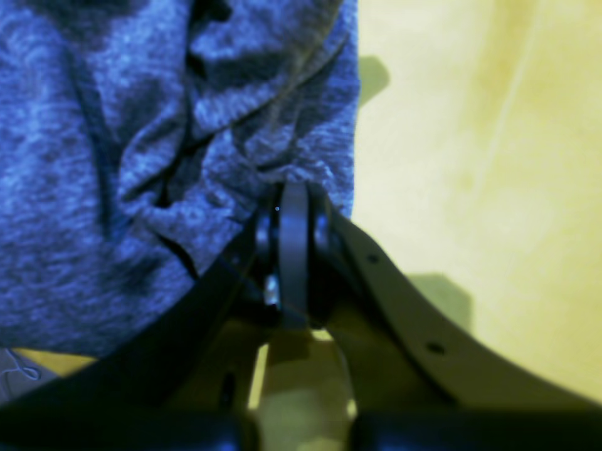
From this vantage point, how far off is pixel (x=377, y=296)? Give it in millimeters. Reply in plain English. The z-distance from the camera to pixel (x=377, y=296) is 72 mm.
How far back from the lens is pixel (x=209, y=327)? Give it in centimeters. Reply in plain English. Along the camera's viewing axis, pixel (x=209, y=327) is 6.5 cm out.
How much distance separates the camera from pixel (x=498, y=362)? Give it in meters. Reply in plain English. In camera coordinates, pixel (x=498, y=362) has a depth of 0.055 m.
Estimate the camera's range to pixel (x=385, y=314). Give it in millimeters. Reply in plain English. Along the camera's viewing axis, pixel (x=385, y=314) is 67 mm out.
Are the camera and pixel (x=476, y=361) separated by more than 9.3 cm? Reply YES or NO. NO
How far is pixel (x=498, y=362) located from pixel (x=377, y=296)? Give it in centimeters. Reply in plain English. Straight-line distance, pixel (x=498, y=362) to pixel (x=377, y=296): 2.5 cm.
